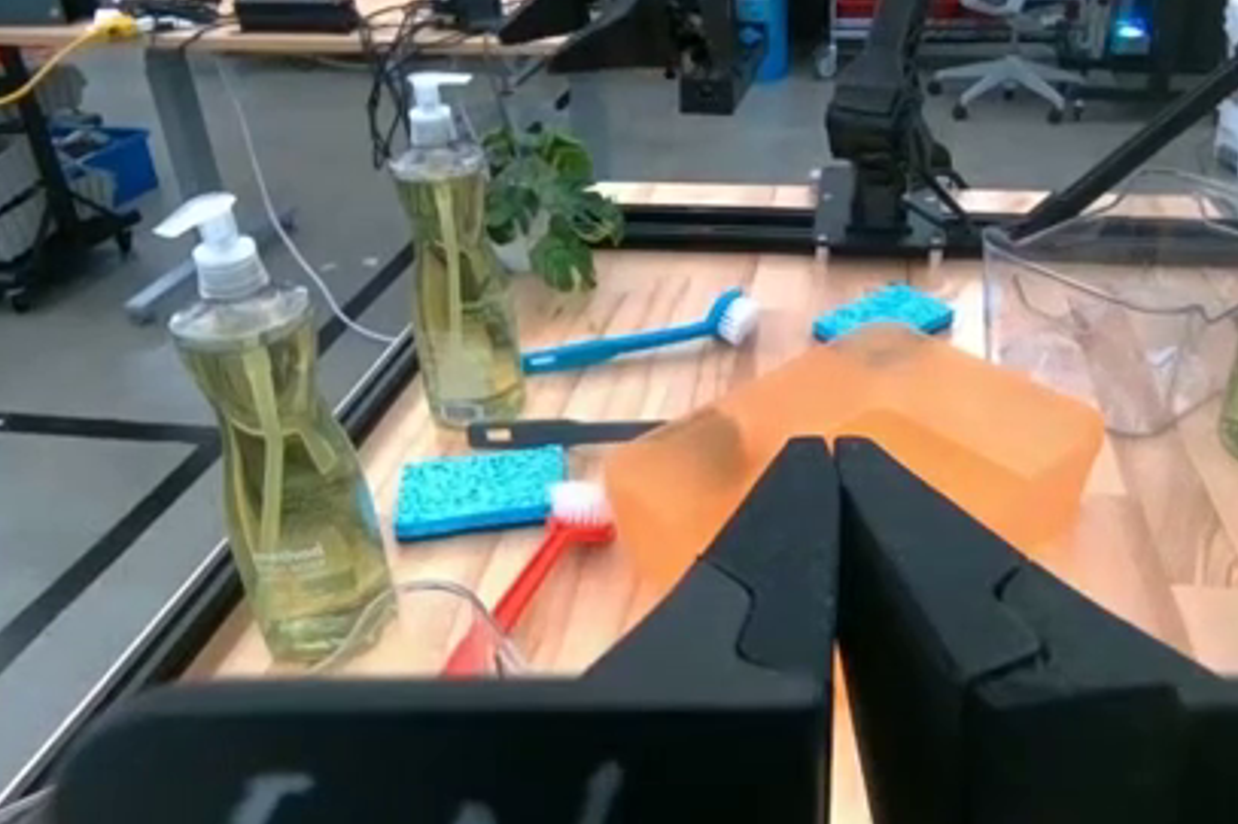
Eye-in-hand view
Prompt: To bring the blue sponge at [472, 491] into the middle of the view after focusing on the blue brush at [728, 323], should I tell the operator to pan right or left? Return JSON.
Response: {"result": "left"}

Prompt: In standard image coordinates, is the x value of the pump bottle at [302, 527] less than half the image width? Return JSON.
Response: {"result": "yes"}

Prompt: Which half, top or bottom, does the pump bottle at [302, 527] occupy after the frame is given a three-quarter turn anticlockwise? Return JSON.
Response: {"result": "top"}

Prompt: Someone says the pump bottle at [302, 527] is farther from the camera than the blue brush at [728, 323]. Are they right? Return JSON.
Response: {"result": "no"}

Prompt: Switching this landscape shot to portrait by rotating it 90 degrees to the left, is the blue sponge below or above the blue brush at [728, 323]? Return JSON.
Response: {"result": "below"}

